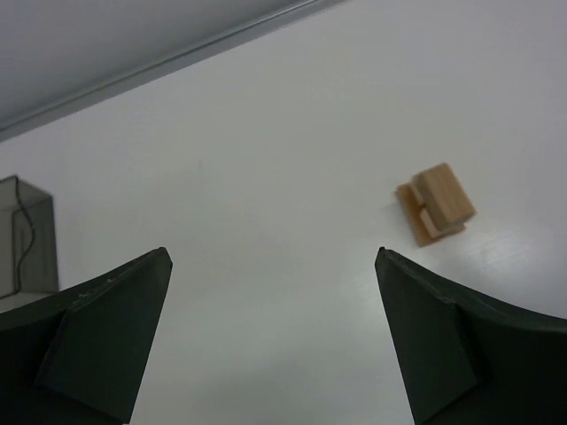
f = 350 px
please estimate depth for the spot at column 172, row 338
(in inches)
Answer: I'd say 16.1 in.
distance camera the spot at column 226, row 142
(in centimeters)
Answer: Looks like 48.2 cm.
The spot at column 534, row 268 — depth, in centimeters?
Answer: The camera is 36.6 cm from the spot at column 534, row 268.
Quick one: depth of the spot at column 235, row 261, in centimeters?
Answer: Looks like 42.5 cm.
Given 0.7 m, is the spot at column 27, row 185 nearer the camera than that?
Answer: yes
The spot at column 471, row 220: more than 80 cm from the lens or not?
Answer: no
